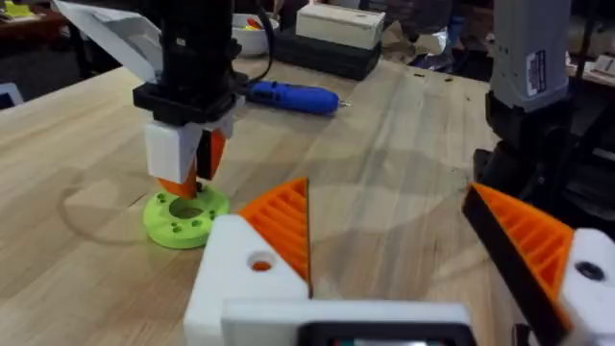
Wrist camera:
- Next, the distance between point [57, 252] and point [101, 263]. (Unit: centimeters)
- 4.7 centimeters
- Next, the distance between point [356, 229] and point [347, 327]. (Unit: centimeters)
- 30.5 centimeters
- Next, the distance between point [531, 79] and point [505, 91]. (Unit: centimeters)
- 3.0 centimeters
